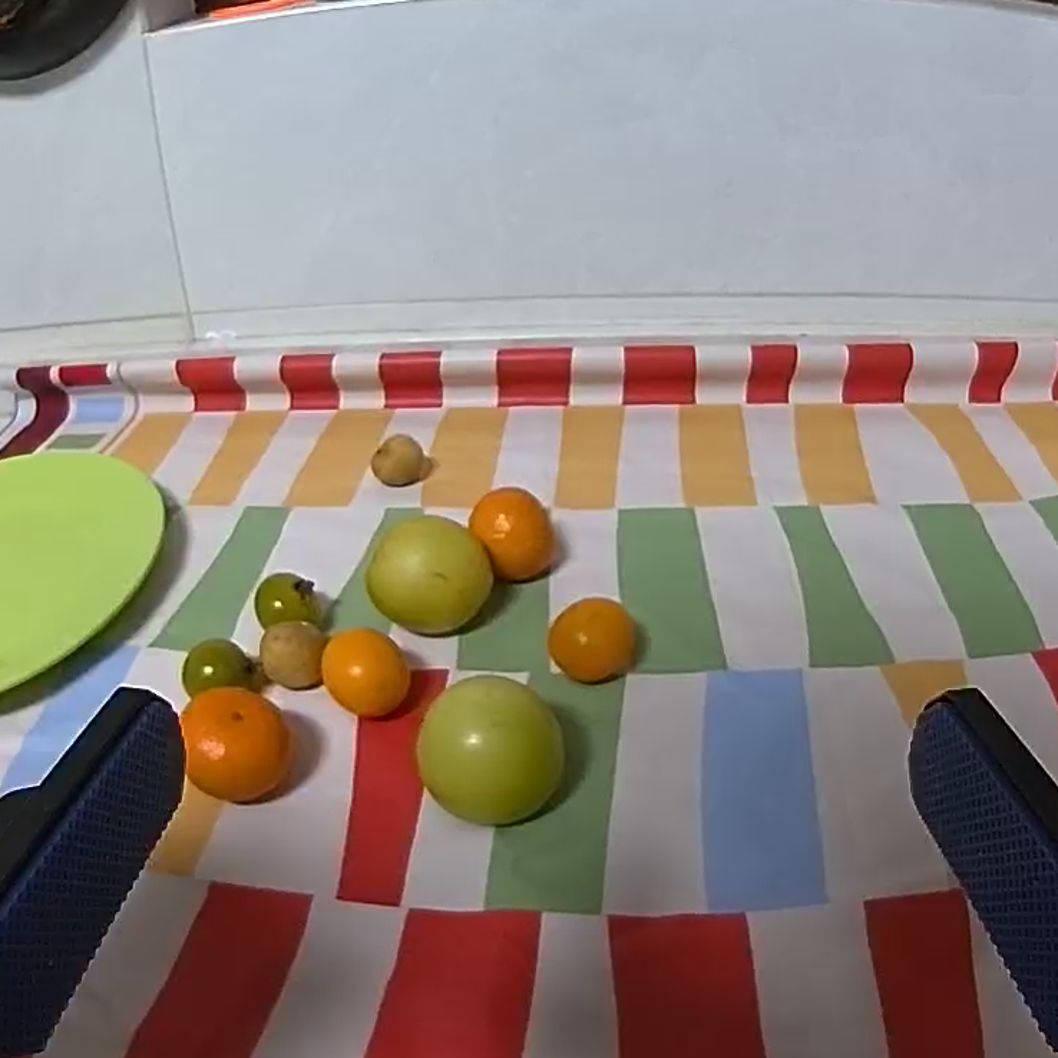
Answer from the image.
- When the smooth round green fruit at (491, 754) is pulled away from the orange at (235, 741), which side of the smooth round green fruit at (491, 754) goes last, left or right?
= left
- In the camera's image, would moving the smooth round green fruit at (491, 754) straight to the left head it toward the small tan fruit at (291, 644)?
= yes
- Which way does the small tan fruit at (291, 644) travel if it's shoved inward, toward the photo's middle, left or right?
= right
